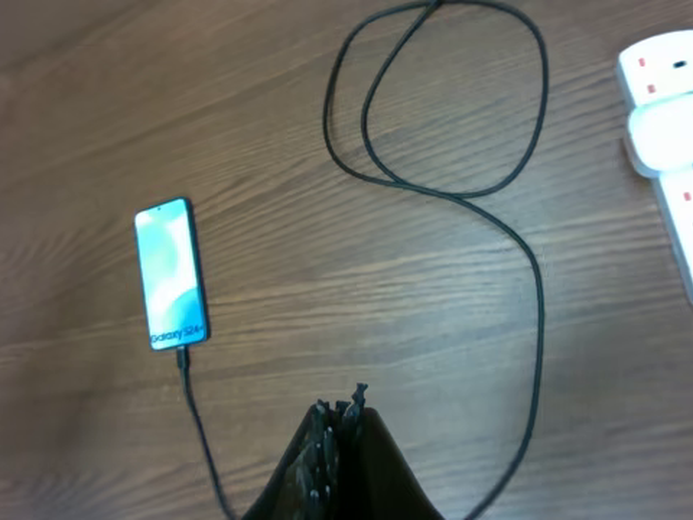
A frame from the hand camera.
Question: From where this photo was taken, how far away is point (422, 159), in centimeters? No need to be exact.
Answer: Roughly 43 cm from the viewpoint.

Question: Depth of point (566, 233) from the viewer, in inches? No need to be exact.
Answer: Roughly 15 in.

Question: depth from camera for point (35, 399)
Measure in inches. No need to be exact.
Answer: Around 23 in.

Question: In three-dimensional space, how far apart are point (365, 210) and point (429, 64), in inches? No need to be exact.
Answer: Around 6 in, point to point.

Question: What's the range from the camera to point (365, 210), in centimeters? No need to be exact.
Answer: Roughly 44 cm from the viewpoint.

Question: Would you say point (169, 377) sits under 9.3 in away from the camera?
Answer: no

